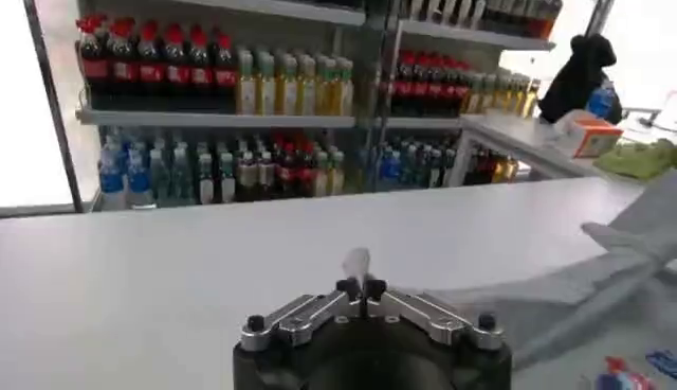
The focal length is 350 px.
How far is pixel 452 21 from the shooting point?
1.40 metres

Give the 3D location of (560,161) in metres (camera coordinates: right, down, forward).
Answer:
(0.627, -0.108, 0.985)

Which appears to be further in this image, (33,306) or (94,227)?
(94,227)

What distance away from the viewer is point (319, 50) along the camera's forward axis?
151.6 centimetres

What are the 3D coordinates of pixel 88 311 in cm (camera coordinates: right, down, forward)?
(-22.2, 9.8, 30.6)

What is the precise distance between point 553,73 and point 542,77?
8.1cm

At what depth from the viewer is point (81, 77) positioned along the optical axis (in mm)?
1077

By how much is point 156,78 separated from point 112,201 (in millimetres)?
425

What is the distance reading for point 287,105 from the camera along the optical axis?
4.025 ft

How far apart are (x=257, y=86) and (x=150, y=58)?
12.56 inches

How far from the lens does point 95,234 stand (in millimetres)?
402

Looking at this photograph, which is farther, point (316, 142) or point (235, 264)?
point (316, 142)

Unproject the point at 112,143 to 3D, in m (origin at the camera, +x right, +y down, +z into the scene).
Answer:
(-0.792, -0.195, 1.209)

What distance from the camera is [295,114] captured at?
125.3 centimetres

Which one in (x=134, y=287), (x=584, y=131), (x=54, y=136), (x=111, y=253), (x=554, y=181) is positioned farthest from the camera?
(x=54, y=136)

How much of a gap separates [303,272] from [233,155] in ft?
3.18

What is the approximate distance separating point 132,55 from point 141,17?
31.6 cm

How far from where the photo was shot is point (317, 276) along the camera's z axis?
1.272 feet

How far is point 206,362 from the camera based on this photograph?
0.905ft

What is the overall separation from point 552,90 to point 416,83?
58.9cm

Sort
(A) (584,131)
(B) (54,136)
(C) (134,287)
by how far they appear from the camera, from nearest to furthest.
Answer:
(C) (134,287) → (A) (584,131) → (B) (54,136)

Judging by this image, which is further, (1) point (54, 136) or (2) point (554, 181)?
(1) point (54, 136)

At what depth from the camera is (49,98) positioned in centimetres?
88.6
